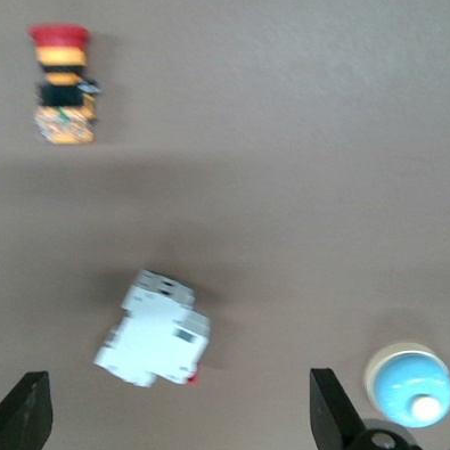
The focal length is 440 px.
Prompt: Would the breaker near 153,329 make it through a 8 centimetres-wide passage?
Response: Yes

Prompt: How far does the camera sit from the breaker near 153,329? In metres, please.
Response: 0.327 metres.

